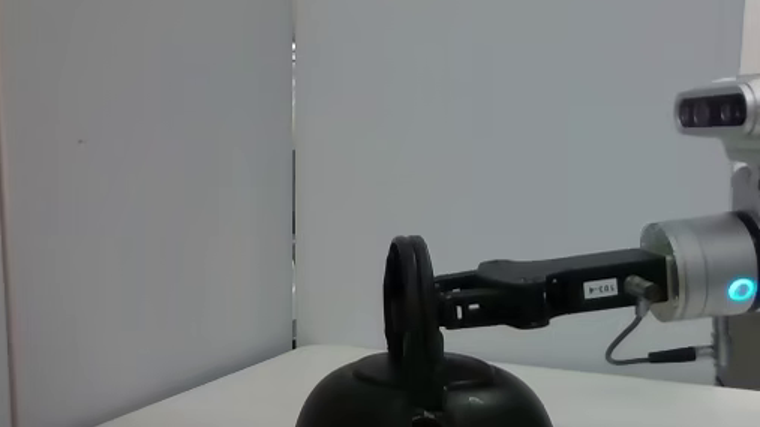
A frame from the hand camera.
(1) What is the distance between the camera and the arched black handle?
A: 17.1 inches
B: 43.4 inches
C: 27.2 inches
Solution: A: 17.1 inches
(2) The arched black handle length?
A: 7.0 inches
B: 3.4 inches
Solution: B: 3.4 inches
